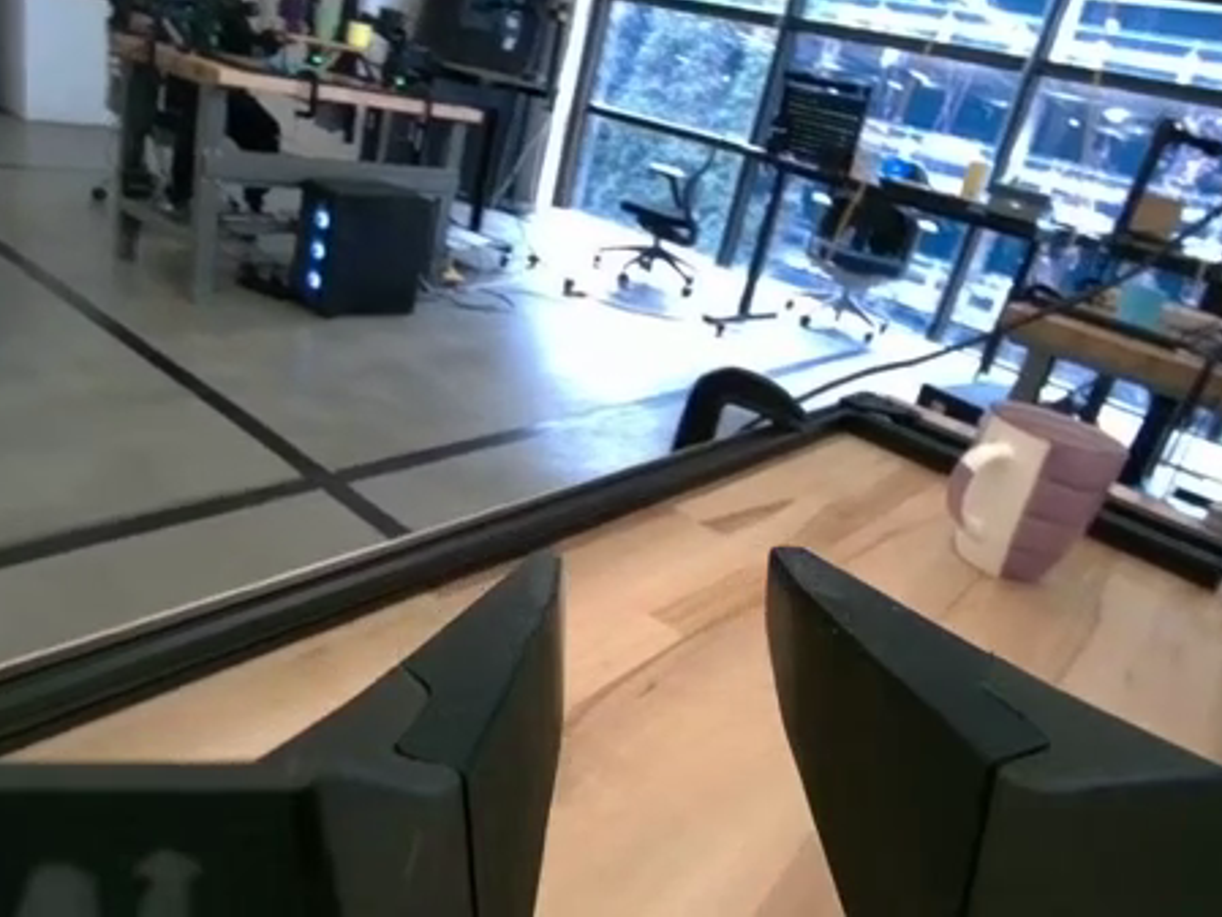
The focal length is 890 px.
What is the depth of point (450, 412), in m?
2.683
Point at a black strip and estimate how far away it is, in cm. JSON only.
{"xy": [219, 401], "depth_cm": 244.0}
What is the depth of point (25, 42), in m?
4.548
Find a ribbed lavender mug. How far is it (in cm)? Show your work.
Position in the image: (1041, 466)
Endpoints: (981, 566), (1069, 419)
Span in the image = sqrt((1069 - 981)**2 + (566 - 419)**2) = 171 px
True span ~ 11.3 cm
Distance = focal length * true span / span in the image = 890 * 11.3 / 171 = 58.8 cm
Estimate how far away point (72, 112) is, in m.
4.790
